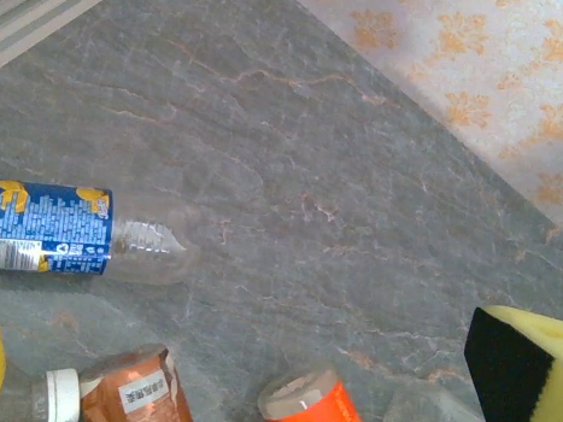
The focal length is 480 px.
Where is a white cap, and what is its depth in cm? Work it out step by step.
Location: (62, 381)
Edge pixels: (47, 400), (80, 398)
Size in pixels = sqrt((80 - 47)^2 + (400 - 398)^2) = 33 px
Real size ≈ 1.7 cm
Distance from the camera = focal length * real size / size in pixels = 480 * 1.7 / 33 = 24.7 cm
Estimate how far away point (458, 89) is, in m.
0.53
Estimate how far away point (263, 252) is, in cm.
40.0
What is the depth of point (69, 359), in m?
0.31
